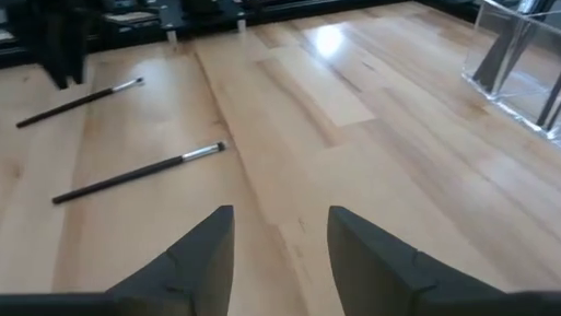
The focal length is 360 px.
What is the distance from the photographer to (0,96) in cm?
39.7

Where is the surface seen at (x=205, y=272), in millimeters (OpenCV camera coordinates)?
(-14, 21, 63)

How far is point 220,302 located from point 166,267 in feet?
0.063

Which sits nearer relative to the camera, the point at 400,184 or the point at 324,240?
the point at 324,240

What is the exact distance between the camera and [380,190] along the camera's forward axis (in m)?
0.264

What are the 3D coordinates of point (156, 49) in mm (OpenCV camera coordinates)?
(-177, -154, 493)

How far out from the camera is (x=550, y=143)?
303mm

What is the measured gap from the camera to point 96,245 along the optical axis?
0.741 feet

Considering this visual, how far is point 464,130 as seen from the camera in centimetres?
32.1

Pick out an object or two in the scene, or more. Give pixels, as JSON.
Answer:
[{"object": "clear organiser box", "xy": [549, 60]}]

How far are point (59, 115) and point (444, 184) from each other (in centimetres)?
37.2

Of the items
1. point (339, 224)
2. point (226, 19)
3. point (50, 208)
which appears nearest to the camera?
point (339, 224)

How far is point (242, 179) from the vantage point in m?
0.275

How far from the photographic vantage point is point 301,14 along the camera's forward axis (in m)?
0.574

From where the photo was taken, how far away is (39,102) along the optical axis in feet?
1.254

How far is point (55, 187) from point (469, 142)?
1.121ft

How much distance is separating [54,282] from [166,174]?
0.110 metres

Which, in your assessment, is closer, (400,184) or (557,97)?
(400,184)
